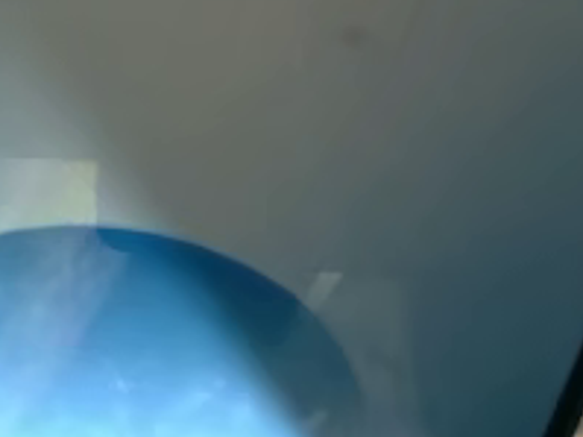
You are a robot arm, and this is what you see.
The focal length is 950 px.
point x=232, y=77 distance from viewpoint (m) ... 0.066
point x=16, y=65 z-depth (m) ... 0.064
point x=165, y=124 to point x=250, y=24 dist (m) ... 0.009
